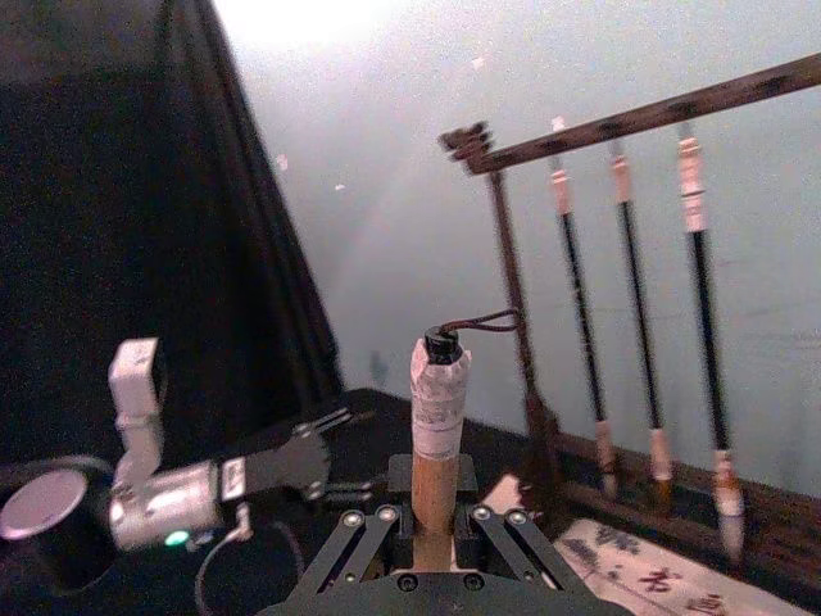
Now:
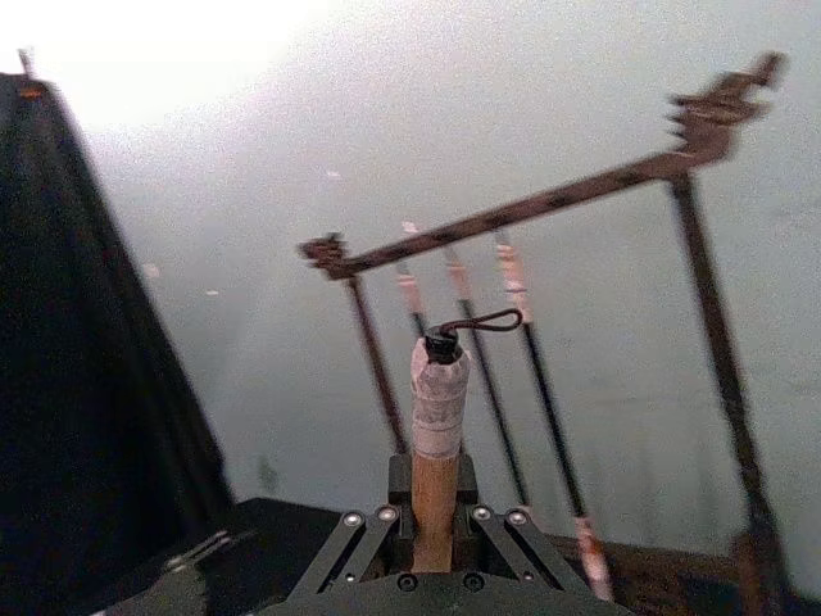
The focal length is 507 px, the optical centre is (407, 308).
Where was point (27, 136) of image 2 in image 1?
[175, 22]
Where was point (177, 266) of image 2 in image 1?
[308, 158]
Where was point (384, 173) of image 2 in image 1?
[541, 58]
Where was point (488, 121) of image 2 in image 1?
out of view
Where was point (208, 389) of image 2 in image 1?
[328, 282]
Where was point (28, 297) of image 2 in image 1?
[176, 180]
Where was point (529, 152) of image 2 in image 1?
[732, 27]
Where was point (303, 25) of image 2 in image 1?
out of view
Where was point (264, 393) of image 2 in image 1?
[383, 290]
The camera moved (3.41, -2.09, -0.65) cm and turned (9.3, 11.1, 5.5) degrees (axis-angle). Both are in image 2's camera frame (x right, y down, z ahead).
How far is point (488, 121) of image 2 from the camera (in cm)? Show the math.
In image 1: out of view, so can't triangulate
Estimated depth ≈ 43.2 cm
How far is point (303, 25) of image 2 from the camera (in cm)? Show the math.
In image 1: out of view, so can't triangulate
Estimated depth ≈ 53.0 cm
